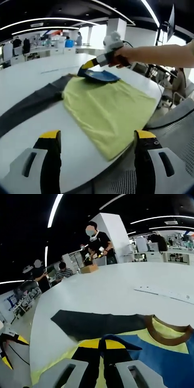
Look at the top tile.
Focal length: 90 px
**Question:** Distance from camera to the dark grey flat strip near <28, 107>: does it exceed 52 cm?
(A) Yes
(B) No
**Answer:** B

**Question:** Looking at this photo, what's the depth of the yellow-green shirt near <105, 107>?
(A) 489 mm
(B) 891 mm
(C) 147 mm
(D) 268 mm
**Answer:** D

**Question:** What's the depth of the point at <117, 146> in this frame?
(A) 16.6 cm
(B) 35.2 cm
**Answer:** A

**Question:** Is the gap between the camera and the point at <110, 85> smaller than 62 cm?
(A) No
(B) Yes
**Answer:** B

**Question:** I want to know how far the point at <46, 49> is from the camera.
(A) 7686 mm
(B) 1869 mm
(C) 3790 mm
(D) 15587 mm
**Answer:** B

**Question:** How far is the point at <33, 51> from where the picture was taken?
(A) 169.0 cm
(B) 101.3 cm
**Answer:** A

